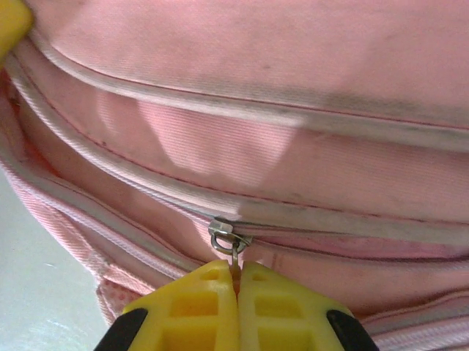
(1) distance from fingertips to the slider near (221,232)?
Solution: ~1.6 centimetres
